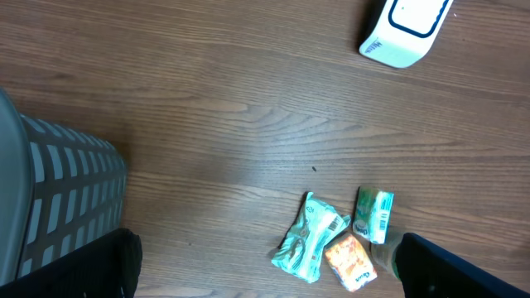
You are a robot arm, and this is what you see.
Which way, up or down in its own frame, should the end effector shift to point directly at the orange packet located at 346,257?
For pointing at the orange packet located at 346,257, the required vertical shift in the tool frame is down.

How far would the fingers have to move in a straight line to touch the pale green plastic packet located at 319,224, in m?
0.320m in a straight line.

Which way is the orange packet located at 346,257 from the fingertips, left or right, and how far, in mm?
From here, 121mm to the right.

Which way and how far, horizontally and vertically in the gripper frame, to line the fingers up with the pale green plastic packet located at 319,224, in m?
Move the gripper 0.078m to the right and 0.201m down.

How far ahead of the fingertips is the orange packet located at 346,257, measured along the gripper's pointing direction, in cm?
Something like 22.1cm.

